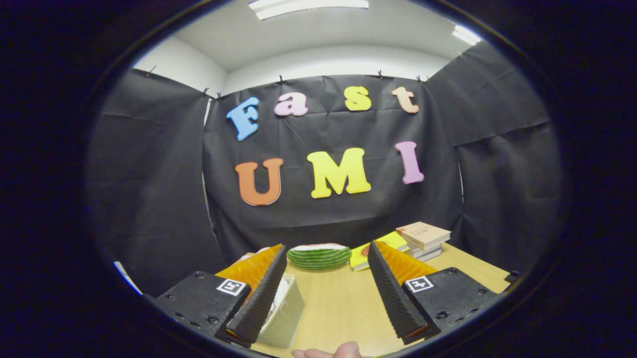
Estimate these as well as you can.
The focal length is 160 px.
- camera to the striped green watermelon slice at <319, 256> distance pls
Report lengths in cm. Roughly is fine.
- Around 61 cm
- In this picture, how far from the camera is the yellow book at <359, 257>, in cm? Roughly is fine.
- Around 64 cm
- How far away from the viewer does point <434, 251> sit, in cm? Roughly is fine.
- Around 52 cm
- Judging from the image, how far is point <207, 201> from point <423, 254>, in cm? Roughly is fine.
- Around 130 cm
